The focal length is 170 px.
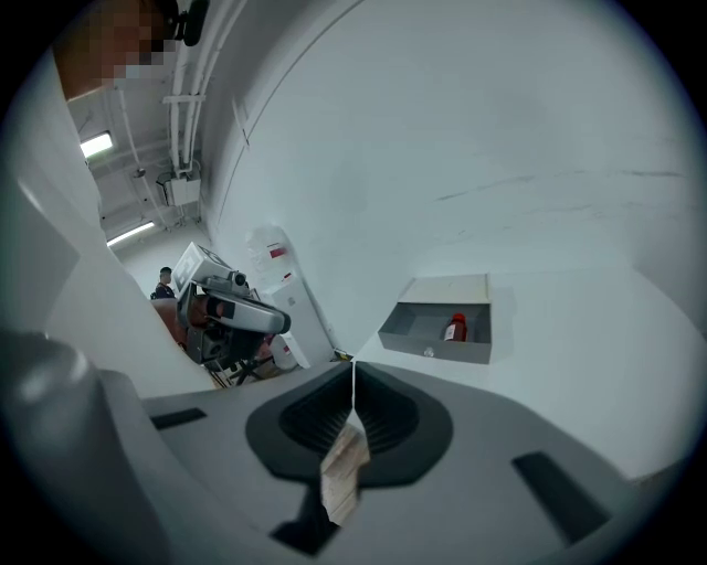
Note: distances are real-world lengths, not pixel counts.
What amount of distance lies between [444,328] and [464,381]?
0.148 m

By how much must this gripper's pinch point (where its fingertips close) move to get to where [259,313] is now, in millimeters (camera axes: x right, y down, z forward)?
(-91, -18, 50)

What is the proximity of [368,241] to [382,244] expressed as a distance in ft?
0.225

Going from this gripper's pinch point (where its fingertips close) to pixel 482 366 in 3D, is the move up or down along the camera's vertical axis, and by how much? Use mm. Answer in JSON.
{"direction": "down", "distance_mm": 94}

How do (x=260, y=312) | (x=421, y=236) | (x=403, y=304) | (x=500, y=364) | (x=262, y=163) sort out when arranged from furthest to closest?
(x=262, y=163)
(x=421, y=236)
(x=403, y=304)
(x=500, y=364)
(x=260, y=312)

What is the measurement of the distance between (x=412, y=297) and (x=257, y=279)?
1.036 m

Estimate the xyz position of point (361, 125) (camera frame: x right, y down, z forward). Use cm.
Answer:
(2.8, -58.8, 49.9)

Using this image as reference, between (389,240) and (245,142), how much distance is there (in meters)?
1.400

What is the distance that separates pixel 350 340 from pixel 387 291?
518 mm

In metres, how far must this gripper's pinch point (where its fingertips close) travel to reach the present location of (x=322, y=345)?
1.202

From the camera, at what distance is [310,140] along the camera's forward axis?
0.651 meters

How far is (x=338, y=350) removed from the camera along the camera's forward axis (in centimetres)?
123.8

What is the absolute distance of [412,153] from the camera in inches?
18.03

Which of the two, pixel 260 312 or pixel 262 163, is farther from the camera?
pixel 262 163

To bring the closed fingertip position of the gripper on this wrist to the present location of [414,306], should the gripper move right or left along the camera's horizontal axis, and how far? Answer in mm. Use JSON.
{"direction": "right", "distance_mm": 156}

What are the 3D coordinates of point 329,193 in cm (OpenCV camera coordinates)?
(-11.4, -40.2, 72.4)

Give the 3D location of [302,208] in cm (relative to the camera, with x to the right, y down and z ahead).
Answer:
(-29.1, -40.2, 86.9)

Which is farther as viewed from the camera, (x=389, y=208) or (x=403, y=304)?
(x=389, y=208)

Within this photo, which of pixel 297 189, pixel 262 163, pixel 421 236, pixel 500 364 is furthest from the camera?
pixel 262 163

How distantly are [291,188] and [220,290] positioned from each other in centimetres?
89.3

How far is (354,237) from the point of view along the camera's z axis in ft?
2.441

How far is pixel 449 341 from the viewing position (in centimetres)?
24.9

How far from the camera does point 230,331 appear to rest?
172mm

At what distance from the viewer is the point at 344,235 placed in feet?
2.535

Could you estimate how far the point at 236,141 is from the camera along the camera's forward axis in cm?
102.9

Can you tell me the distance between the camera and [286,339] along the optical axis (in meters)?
1.140

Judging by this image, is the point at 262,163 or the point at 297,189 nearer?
the point at 297,189
